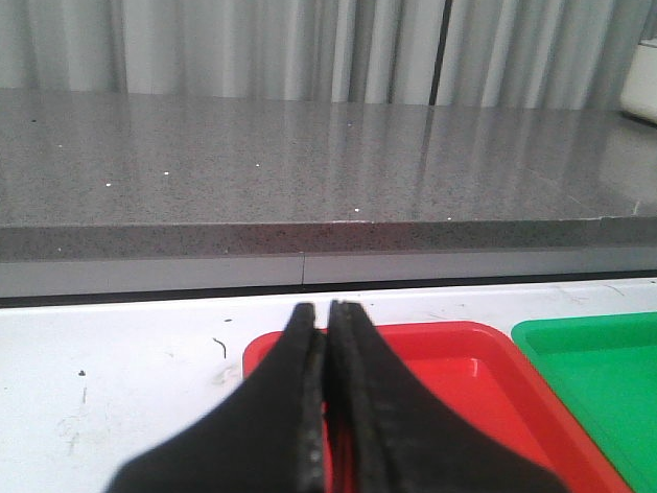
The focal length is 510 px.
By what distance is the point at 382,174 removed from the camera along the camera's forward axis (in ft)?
2.453

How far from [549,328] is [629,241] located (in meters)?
0.231

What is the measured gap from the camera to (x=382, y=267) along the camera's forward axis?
63.6 centimetres

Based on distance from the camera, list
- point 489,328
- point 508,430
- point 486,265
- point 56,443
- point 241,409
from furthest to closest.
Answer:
point 486,265
point 489,328
point 508,430
point 56,443
point 241,409

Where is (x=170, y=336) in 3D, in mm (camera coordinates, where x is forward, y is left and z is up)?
(534, 162, -92)

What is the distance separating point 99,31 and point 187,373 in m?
0.871

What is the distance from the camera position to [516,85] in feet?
4.211

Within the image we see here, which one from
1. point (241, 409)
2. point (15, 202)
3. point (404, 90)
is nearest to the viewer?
point (241, 409)

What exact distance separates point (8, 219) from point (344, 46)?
32.62 inches

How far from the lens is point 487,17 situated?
1185 millimetres

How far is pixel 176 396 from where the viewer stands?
46.3 centimetres

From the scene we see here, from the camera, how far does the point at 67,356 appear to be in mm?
498

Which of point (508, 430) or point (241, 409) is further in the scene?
point (508, 430)

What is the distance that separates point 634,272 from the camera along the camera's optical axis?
71.0 cm

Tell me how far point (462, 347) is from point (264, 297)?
0.759 ft

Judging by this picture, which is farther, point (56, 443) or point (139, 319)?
point (139, 319)

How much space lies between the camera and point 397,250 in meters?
0.619

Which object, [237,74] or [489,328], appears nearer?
[489,328]

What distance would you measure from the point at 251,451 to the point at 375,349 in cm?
3.8

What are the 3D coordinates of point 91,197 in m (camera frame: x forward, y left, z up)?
(0.595, 0.274, 0.056)

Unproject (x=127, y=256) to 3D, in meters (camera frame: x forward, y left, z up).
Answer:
(0.560, 0.217, -0.010)

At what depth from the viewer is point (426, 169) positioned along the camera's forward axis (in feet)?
2.568

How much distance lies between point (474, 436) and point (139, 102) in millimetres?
1085
